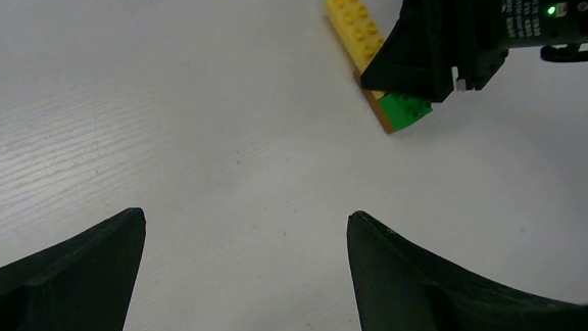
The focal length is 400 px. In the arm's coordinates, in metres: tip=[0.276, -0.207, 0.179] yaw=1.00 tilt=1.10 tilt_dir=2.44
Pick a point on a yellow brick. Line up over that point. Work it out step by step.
Yellow brick: at (355, 28)
Where the gripper would land: (197, 236)
Error right in the picture: about 0.121 m
Error up in the picture: about 0.171 m
Picture right, in the arm's axes = (cos(yaw), sin(yaw)) = (cos(1.00), sin(1.00)) = (0.540, 0.841)
Picture up, in the arm's axes = (-sin(yaw), cos(yaw)) = (-0.841, 0.540)
Move = error right * picture right + error up * picture up = 0.121 * (0.540, 0.841) + 0.171 * (-0.841, 0.540) = (-0.078, 0.194) m
New position = tip + move = (0.276, -0.207) + (-0.078, 0.194) = (0.198, -0.013) m
Length of the move = sqrt((-0.078)^2 + 0.194^2) = 0.209 m
Lined up before the move (within 0.02 m)? 0.209 >= 0.02, so no
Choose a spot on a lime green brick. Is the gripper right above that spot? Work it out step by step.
Lime green brick: at (402, 109)
Where the gripper would land: (197, 236)
Error right in the picture: about 0.160 m
Error up in the picture: about 0.104 m
Picture right, in the arm's axes = (cos(yaw), sin(yaw)) = (cos(1.00), sin(1.00)) = (0.540, 0.841)
Picture up, in the arm's axes = (-sin(yaw), cos(yaw)) = (-0.841, 0.540)
Move = error right * picture right + error up * picture up = 0.160 * (0.540, 0.841) + 0.104 * (-0.841, 0.540) = (-0.001, 0.191) m
New position = tip + move = (0.276, -0.207) + (-0.001, 0.191) = (0.275, -0.016) m
Length of the move = sqrt((-0.001)^2 + 0.191^2) = 0.191 m
Lined up (within 0.02 m)? 0.191 >= 0.02, so no
